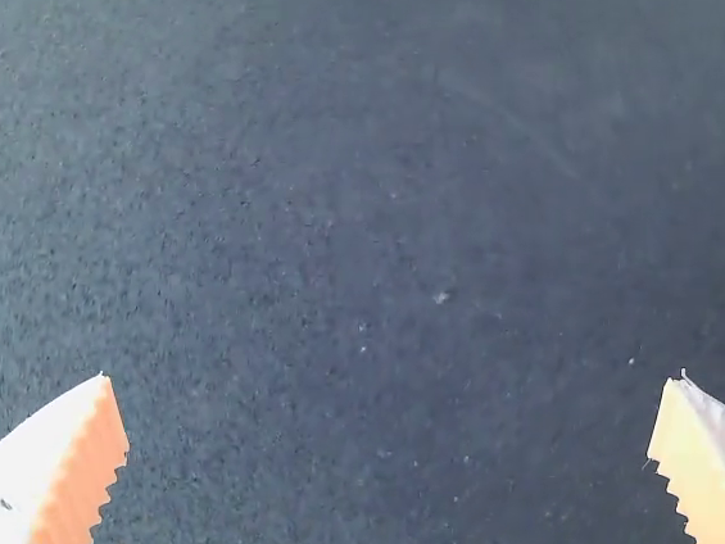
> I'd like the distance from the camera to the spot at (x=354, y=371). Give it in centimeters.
27.5 cm.
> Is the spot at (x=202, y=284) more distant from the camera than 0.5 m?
No.
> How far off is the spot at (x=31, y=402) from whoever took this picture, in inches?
11.5 in.
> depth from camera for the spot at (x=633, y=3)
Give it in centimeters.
30.1 cm.
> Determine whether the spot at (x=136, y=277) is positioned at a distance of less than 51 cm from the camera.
Yes.
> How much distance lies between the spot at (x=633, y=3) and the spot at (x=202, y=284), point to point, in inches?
9.5 in.
